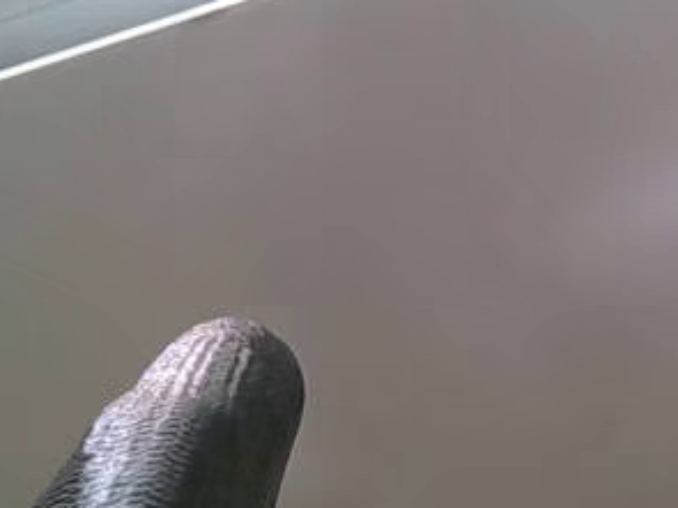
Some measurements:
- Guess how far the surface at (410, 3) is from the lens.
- about 27.0 cm
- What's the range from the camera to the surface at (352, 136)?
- about 27.6 cm
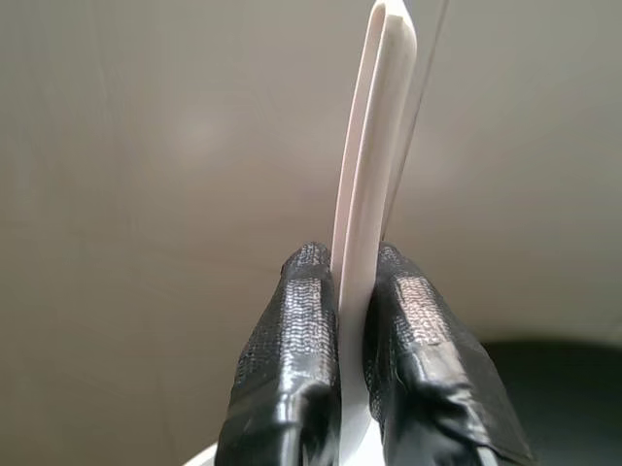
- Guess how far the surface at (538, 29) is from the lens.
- about 20.0 cm
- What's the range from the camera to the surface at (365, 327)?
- about 7.7 cm
